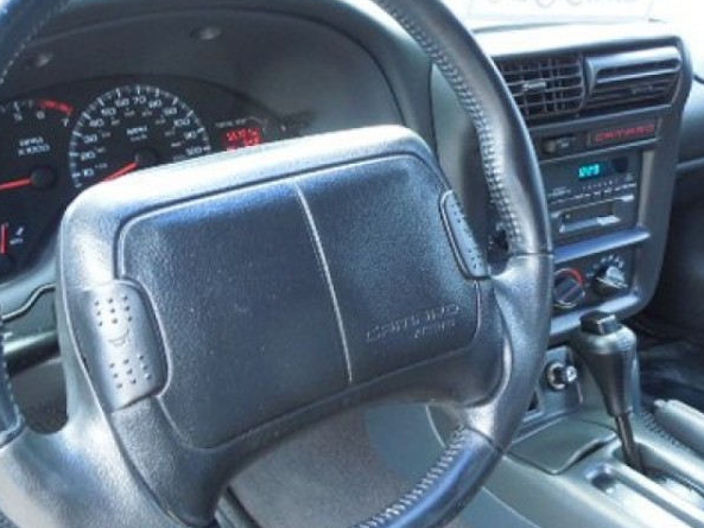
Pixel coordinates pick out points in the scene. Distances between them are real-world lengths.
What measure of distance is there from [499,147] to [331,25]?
1.14ft

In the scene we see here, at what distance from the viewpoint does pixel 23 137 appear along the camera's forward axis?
1.15 meters

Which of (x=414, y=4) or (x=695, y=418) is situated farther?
(x=695, y=418)

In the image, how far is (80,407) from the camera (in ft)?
2.44

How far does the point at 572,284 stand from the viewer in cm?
152

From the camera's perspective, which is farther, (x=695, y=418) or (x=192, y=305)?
(x=695, y=418)

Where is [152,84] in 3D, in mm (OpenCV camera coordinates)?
(-246, -221, 1252)

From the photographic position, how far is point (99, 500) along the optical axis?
2.32 feet

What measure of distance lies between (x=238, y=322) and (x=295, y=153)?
0.16 meters

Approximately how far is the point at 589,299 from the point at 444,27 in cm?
76

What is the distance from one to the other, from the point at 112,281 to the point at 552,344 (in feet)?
2.92

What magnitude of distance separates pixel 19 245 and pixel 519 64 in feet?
2.25

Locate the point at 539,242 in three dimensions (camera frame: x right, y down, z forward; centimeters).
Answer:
(18, -2, 98)

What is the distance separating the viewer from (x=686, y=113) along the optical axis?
1.78 metres

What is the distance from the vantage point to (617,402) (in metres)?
1.33

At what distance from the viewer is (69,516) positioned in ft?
2.27

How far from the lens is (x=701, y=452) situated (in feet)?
4.38

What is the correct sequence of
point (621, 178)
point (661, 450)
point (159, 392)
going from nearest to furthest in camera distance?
point (159, 392) < point (661, 450) < point (621, 178)

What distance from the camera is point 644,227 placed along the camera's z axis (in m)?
1.64

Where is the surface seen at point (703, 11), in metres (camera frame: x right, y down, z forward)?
(0.69, -0.50, 1.98)

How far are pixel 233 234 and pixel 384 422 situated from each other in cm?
70

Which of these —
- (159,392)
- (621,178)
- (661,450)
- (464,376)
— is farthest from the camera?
(621,178)

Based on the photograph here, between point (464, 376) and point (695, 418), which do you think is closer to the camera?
point (464, 376)
